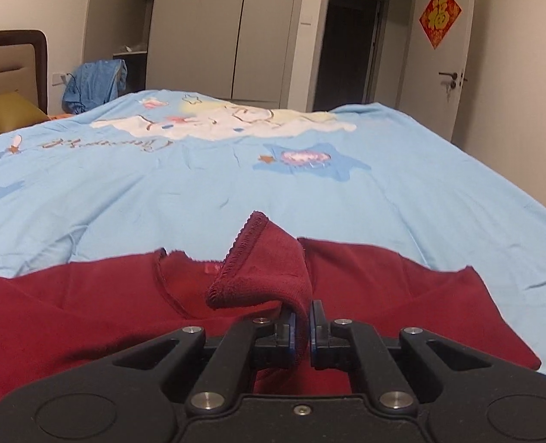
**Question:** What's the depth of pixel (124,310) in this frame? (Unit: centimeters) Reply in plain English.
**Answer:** The camera is separated from pixel (124,310) by 25.0 cm.

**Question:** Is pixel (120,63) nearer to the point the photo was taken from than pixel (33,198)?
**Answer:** No.

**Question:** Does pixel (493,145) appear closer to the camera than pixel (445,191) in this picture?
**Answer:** No.

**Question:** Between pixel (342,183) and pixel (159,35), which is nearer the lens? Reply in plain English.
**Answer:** Of the two, pixel (159,35) and pixel (342,183), the one nearest the camera is pixel (342,183).

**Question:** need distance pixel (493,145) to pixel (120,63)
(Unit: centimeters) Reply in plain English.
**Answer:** The real-world distance between pixel (493,145) and pixel (120,63) is approximately 284.2 cm.

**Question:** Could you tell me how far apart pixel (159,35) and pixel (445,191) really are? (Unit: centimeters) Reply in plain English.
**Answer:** The segment joining pixel (159,35) and pixel (445,191) has a length of 274.2 cm.

